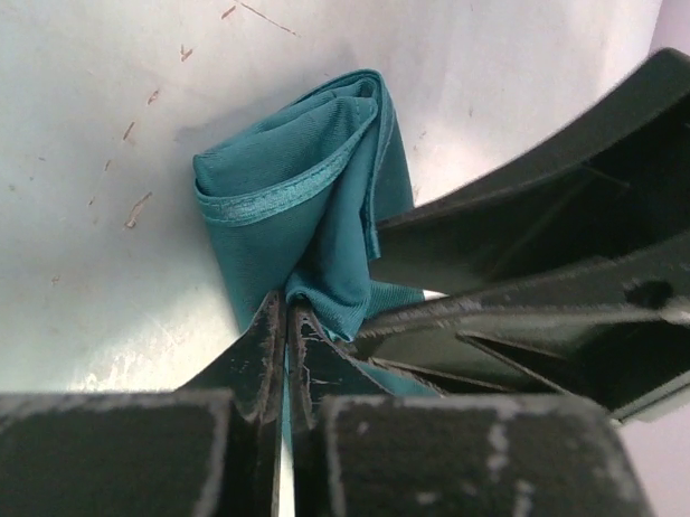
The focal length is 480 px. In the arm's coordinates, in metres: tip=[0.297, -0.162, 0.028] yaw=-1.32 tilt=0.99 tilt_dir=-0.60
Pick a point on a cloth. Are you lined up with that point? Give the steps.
Cloth: pixel (303, 180)
Where the gripper would land if lowered straight down: (289, 307)
Offset right in the picture ≈ 0.001 m
Offset up in the picture ≈ 0.039 m
Picture right, in the arm's axes = (cos(yaw), sin(yaw)) = (cos(-1.32), sin(-1.32)) = (0.248, -0.969)
Picture up, in the arm's axes = (-sin(yaw), cos(yaw)) = (0.969, 0.248)
Move = offset right · picture right + offset up · picture up = 0.001 · (0.248, -0.969) + 0.039 · (0.969, 0.248) = (0.038, 0.009) m
New position = tip + move = (0.297, -0.162) + (0.038, 0.009) = (0.335, -0.153) m
Length of the move = √(0.038² + 0.009²) = 0.039 m
Lined up (within 0.02 m)? 0.039 ≥ 0.02, so no
